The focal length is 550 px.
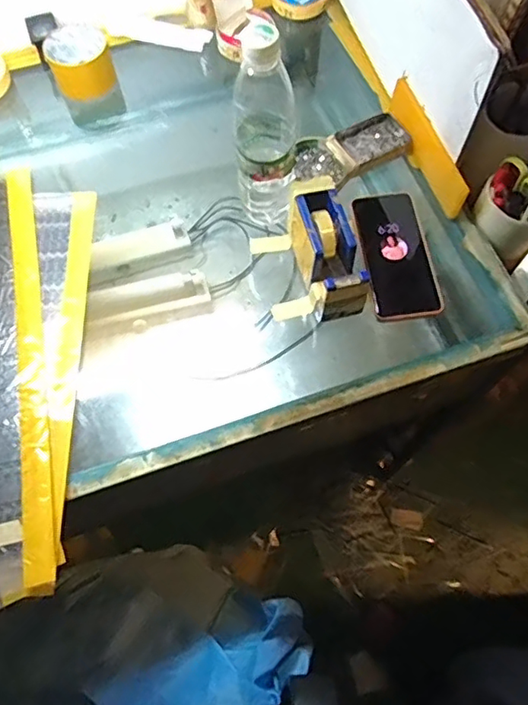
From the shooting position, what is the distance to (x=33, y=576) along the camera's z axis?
1.636 ft

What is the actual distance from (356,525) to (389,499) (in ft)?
0.327

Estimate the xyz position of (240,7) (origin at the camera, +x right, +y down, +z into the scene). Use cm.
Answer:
(-3.4, -48.9, 77.6)

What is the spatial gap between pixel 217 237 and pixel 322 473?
658 mm

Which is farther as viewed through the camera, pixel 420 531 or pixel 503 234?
pixel 420 531

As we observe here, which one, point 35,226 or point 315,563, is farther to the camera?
point 315,563

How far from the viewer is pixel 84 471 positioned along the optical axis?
54.8 cm

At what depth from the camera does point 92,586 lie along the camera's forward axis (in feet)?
2.378

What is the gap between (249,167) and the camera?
0.575 meters

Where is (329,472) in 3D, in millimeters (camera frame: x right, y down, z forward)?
(153, 278, 1287)

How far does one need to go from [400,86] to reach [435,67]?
0.094 metres

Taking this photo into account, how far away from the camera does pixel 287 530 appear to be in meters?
1.242

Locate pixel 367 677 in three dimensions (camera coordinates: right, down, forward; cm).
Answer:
(21.4, 67.4, 115.7)

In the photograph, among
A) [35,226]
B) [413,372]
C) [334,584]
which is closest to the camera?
[413,372]

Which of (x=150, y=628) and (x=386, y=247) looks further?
(x=150, y=628)

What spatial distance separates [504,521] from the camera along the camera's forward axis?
1.246 meters

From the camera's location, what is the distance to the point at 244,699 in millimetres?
658

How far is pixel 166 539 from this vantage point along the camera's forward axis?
0.835 m

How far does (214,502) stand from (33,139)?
0.813 m

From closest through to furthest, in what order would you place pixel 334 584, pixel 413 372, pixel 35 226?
pixel 413 372 → pixel 35 226 → pixel 334 584

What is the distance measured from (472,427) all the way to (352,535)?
36.0cm

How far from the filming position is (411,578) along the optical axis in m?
1.231

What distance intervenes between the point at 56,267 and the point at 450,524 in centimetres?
103.7
